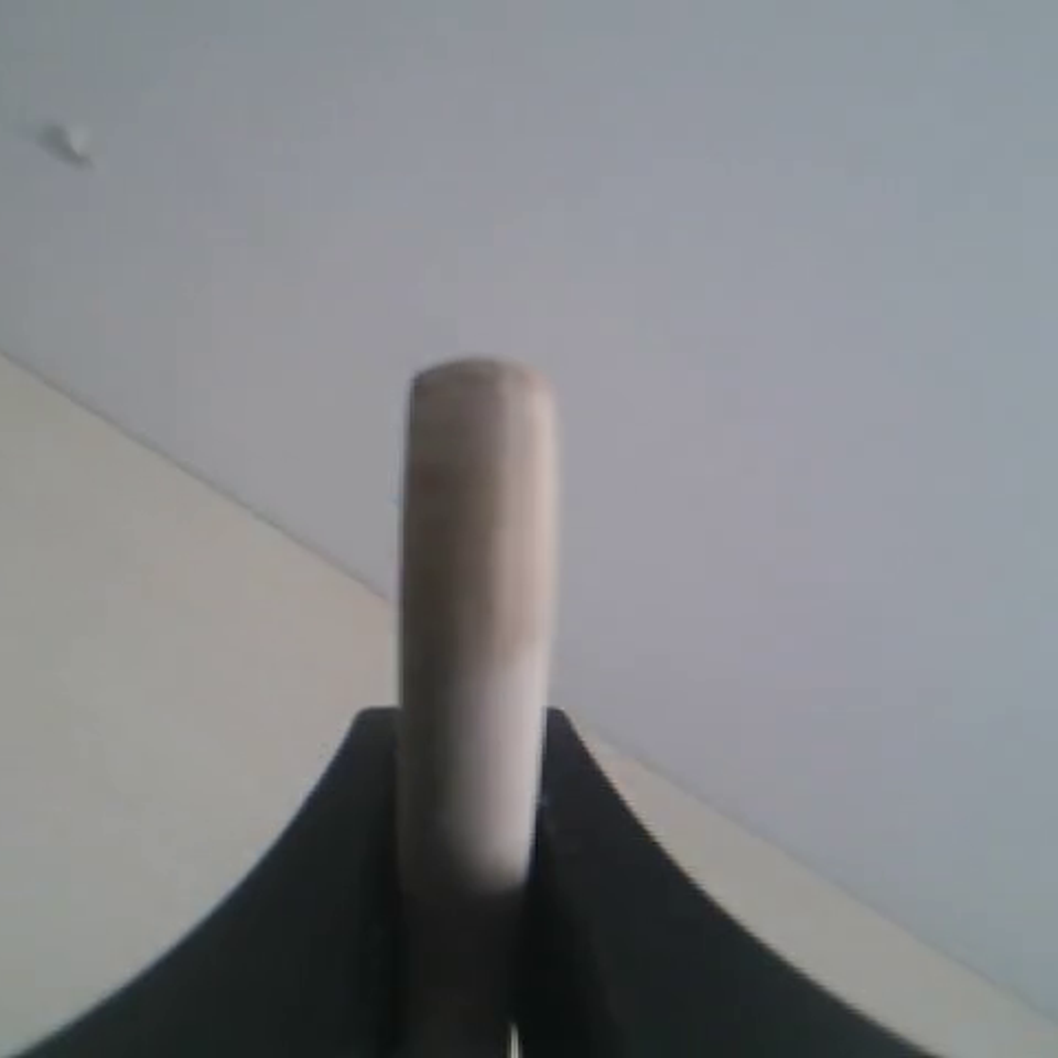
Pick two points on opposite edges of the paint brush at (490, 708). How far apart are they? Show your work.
Real span ~ 1.1 cm
Edges: (400, 708), (545, 709)
Apparent span = sqrt((545 - 400)**2 + (709 - 708)**2) = 145 px
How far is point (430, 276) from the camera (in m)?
0.516
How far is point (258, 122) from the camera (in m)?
0.495
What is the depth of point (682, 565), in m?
0.563
